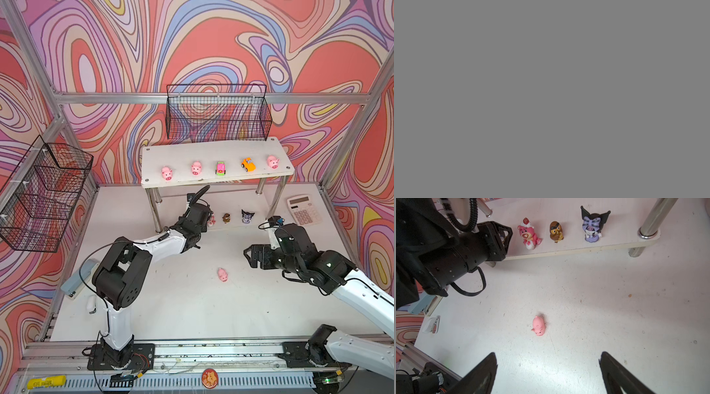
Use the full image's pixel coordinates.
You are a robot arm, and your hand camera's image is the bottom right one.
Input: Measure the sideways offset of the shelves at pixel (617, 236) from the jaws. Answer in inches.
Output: Close to 5.8 inches right.
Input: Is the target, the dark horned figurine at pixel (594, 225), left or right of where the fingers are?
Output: Right, judging by the image.
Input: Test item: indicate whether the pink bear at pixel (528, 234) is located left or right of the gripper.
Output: From what I can see, left.
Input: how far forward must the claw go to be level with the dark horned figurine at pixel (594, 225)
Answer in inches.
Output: 6.9 inches ahead.
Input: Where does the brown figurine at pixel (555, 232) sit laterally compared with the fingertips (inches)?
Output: It's 0.7 inches right.
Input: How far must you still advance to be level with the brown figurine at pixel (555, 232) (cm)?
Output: Estimated 22.8 centimeters.
